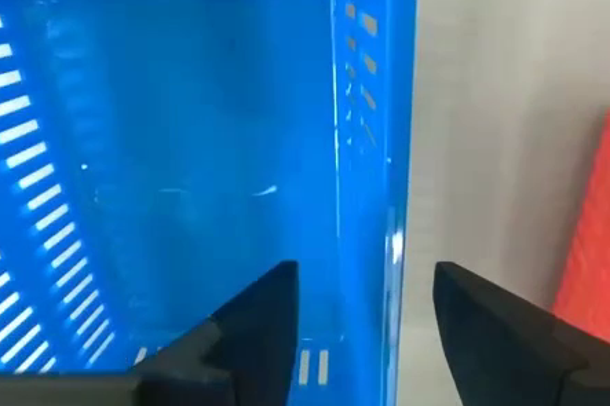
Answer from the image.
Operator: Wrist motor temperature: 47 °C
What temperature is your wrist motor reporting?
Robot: 47 °C
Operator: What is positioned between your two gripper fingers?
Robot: The side wall of the basket
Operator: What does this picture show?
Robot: It shows a close view of a blue slotted plastic basket on a pale surface, with a dark two-fingered gripper at its rim and something red at the right edge.
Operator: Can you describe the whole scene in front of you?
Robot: I'm looking down at a blue plastic basket with slotted sides, which fills the left and middle of my view and looks empty. My two dark gripper fingers are at the bottom, on either side of one of its walls. To the right is a pale surface, with part of a red object at the edge of the picture.
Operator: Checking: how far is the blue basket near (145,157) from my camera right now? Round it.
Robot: 15 centimetres or so.
